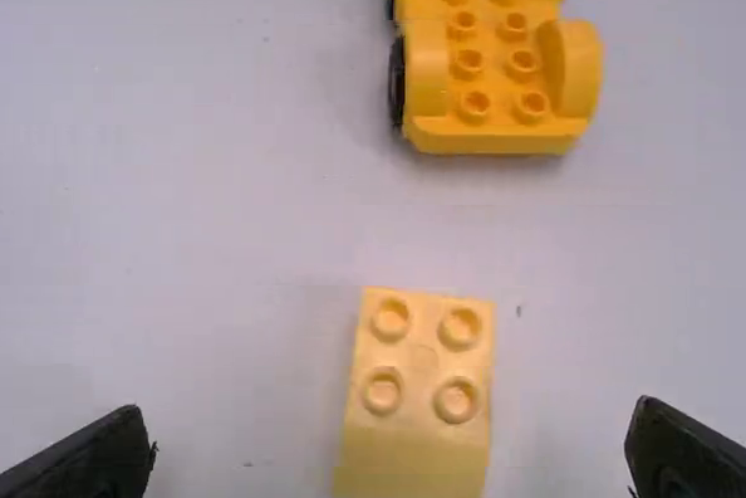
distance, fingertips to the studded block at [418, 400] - 16 millimeters
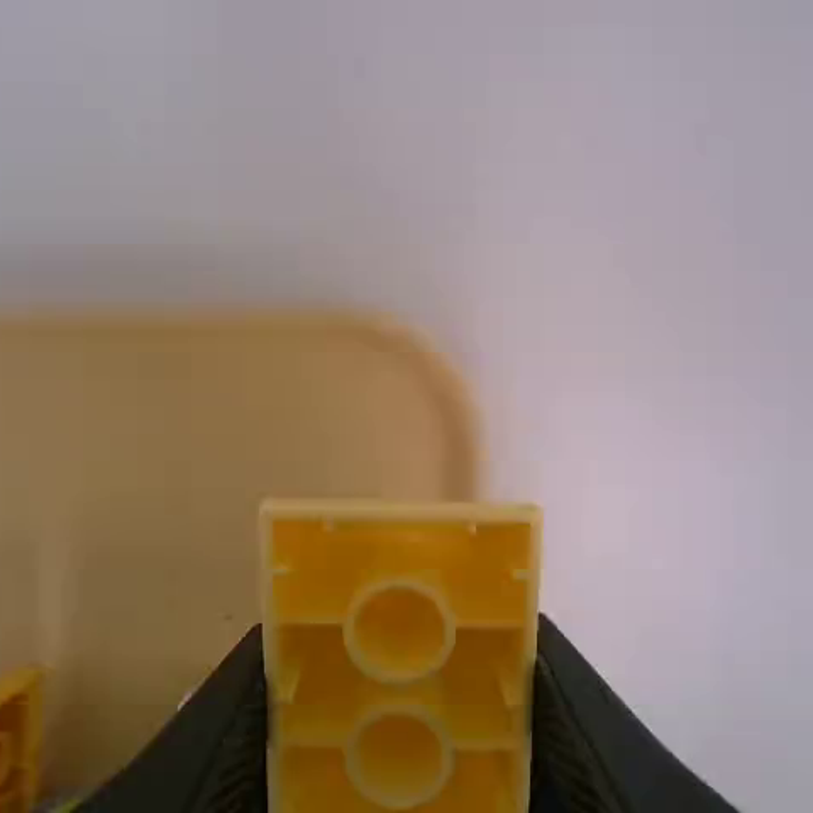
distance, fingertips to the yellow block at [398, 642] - 15 millimeters
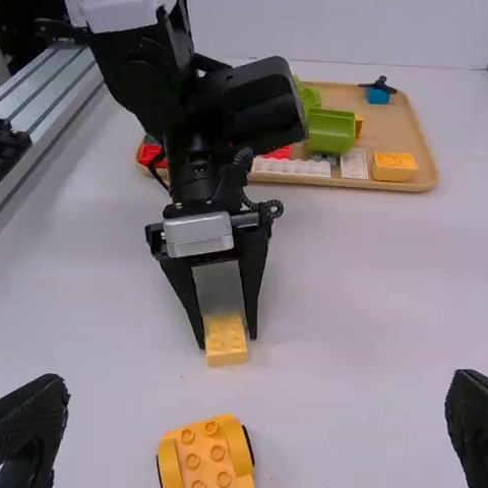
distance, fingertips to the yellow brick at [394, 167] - 433 millimeters
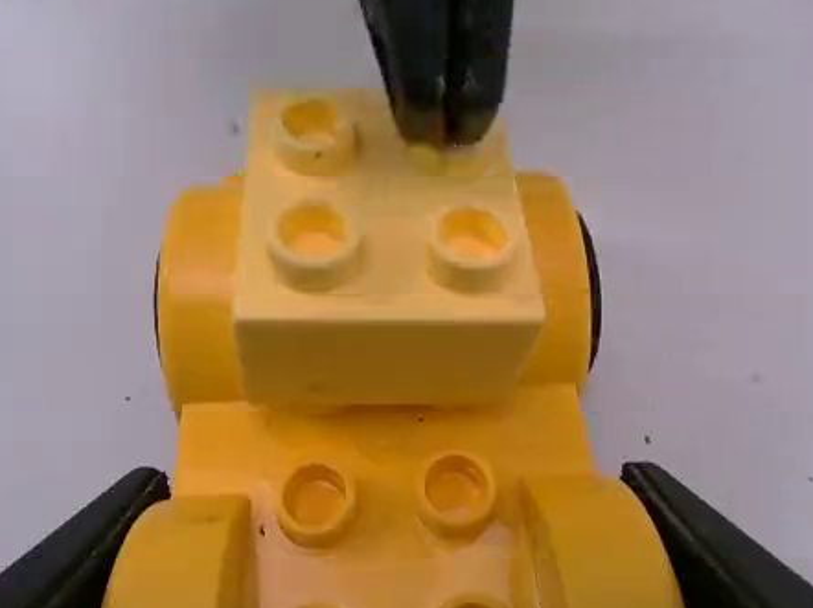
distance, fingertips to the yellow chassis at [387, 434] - 13 millimeters
